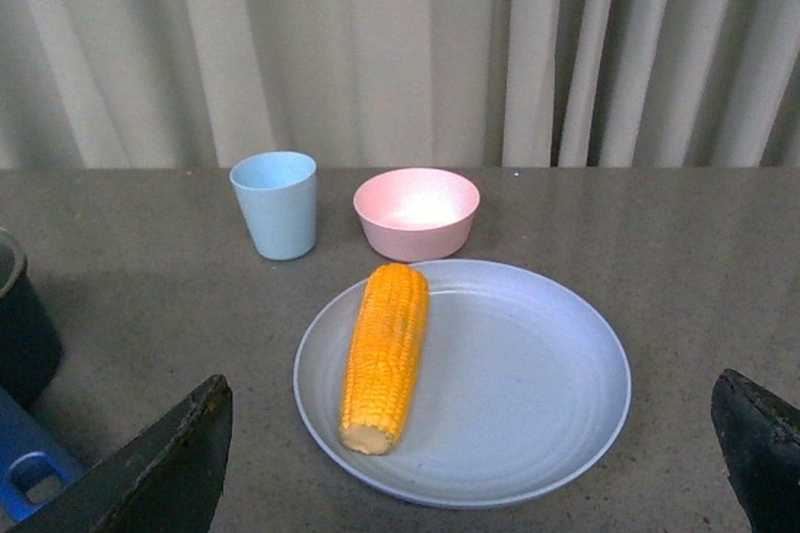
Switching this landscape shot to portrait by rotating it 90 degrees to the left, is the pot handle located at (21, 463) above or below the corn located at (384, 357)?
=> below
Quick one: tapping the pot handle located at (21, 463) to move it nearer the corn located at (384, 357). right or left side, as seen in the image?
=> left
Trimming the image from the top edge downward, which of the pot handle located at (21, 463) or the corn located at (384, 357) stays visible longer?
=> the pot handle
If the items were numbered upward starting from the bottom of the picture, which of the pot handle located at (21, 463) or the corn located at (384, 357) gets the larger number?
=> the corn
